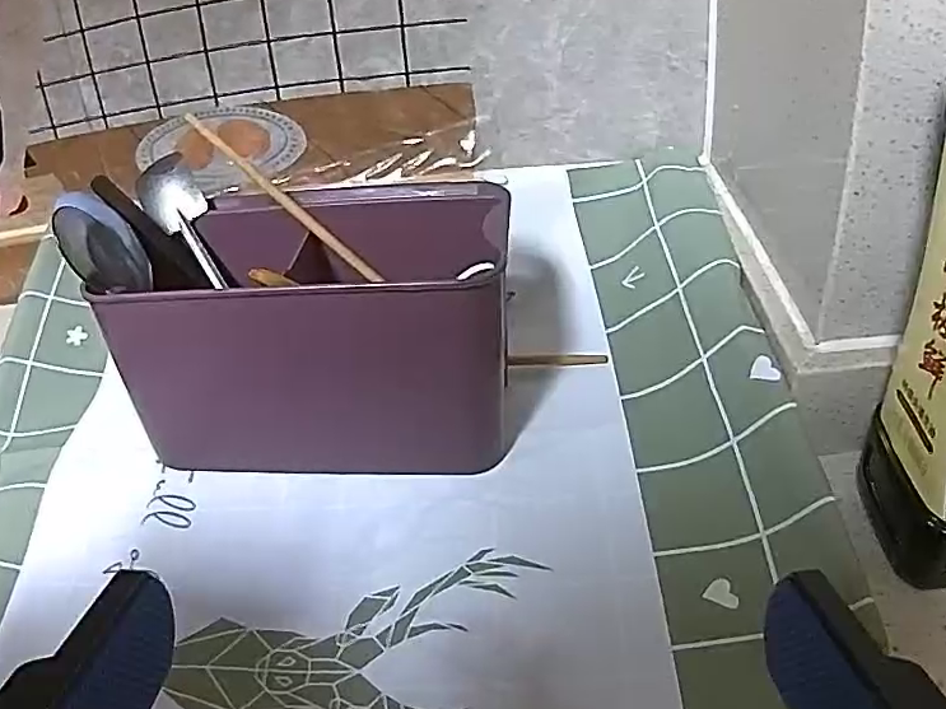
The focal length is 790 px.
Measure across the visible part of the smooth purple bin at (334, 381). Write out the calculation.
Real size ≈ 13.6 cm
Edge pixels: (299, 190), (299, 471)
Size in the image = 471 - 190 = 281 px
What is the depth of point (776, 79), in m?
0.347
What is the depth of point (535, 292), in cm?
45.6
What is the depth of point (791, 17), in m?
0.312
